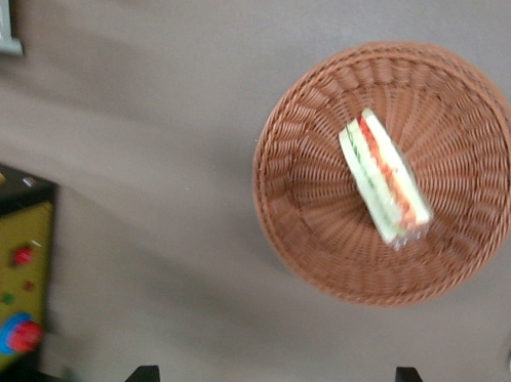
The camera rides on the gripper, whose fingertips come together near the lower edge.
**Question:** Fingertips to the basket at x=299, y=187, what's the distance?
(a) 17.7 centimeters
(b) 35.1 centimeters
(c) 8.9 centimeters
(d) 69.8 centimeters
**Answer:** (b)

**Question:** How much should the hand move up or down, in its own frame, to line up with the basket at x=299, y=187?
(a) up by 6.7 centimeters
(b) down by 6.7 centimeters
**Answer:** (a)

